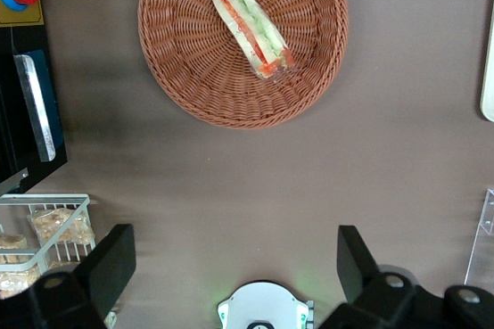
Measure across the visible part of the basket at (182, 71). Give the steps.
Real span ≈ 28.9 cm
Opposite edges: (138, 20), (347, 20)
Span in pixels = 347 − 138 = 209 px
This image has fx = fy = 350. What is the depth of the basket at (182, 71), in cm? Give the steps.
Depth = focal length × real span / span in pixels = 350 × 28.9 / 209 = 48.4 cm
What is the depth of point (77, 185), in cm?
63.8
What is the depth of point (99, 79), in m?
0.567
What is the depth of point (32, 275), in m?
0.526
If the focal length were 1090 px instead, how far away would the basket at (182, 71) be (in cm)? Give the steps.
Depth = focal length × real span / span in pixels = 1090 × 28.9 / 209 = 150.7 cm
